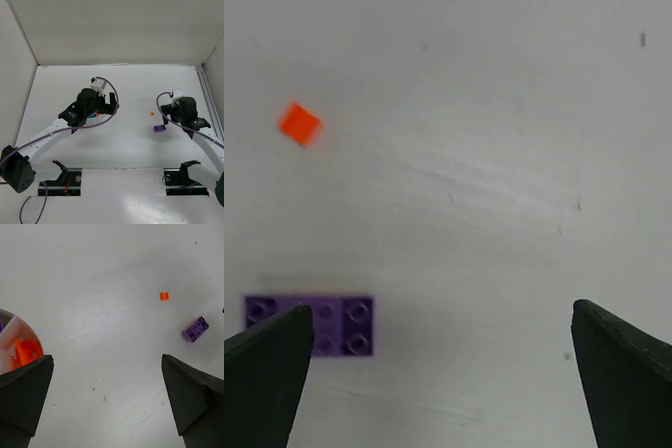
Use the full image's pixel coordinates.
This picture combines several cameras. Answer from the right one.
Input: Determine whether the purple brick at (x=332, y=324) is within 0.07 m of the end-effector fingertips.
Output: No
